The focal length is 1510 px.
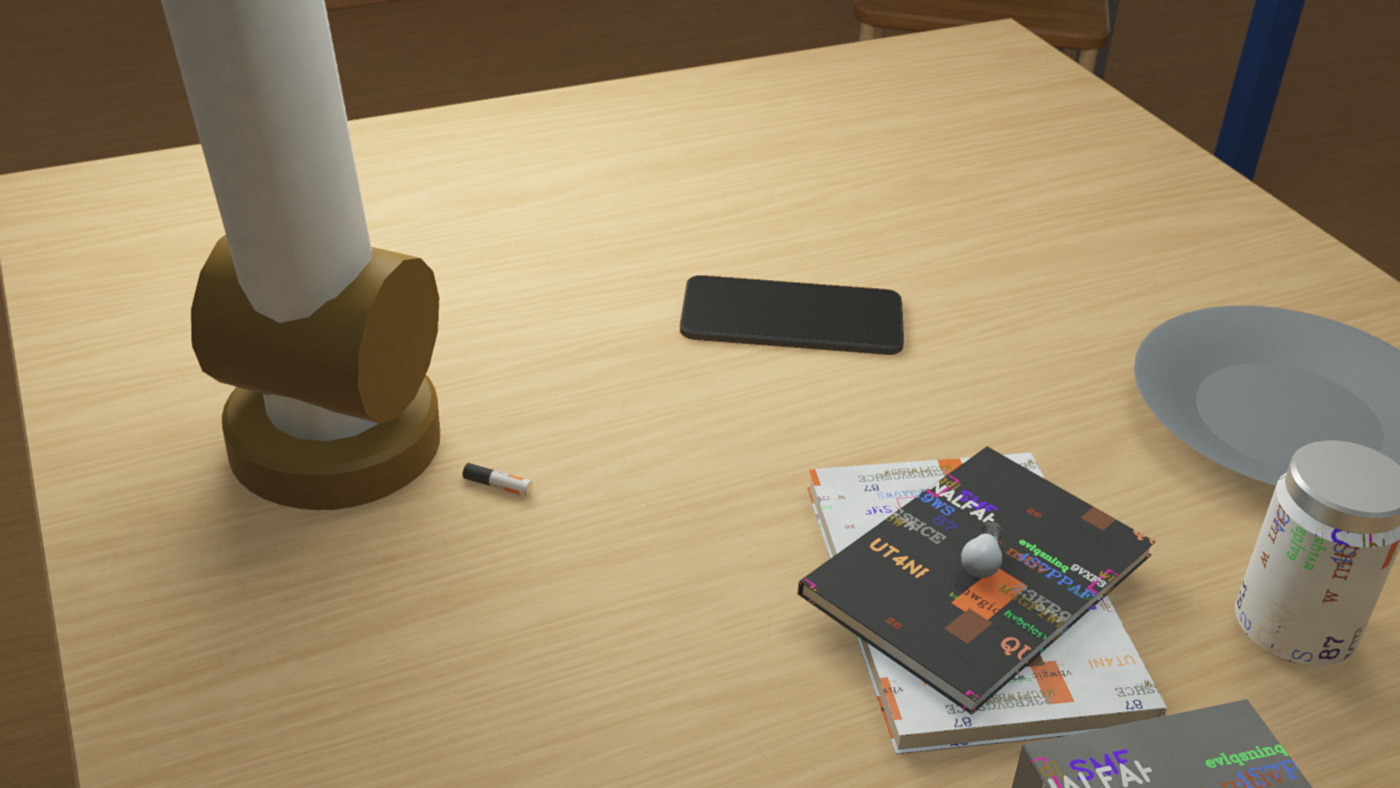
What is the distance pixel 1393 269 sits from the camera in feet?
9.394

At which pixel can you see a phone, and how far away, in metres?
(792,314), 1.089 metres

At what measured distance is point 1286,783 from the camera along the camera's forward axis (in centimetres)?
68.3

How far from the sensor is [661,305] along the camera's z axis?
1107mm

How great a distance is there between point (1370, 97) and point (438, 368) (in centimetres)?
306.5

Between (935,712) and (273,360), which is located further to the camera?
(273,360)

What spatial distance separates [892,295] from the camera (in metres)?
1.115

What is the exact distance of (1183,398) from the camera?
3.367 ft

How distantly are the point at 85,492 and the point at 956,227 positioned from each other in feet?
2.235

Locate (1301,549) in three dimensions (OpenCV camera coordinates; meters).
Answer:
(0.318, 0.082, 0.797)

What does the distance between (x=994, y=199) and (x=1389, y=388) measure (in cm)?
35.3

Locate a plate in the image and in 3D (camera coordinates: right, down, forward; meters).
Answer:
(1269, 385), at (0.397, -0.006, 1.049)

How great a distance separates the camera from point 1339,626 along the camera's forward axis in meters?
0.815

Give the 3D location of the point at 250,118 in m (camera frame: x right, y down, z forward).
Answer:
(-0.227, -0.139, 0.761)

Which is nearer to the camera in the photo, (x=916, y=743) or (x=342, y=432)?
(x=916, y=743)

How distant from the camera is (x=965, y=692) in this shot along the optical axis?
780mm

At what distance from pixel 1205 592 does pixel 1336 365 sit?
10.68 inches

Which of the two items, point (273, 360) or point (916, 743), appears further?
point (273, 360)

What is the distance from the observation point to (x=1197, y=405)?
102.7cm
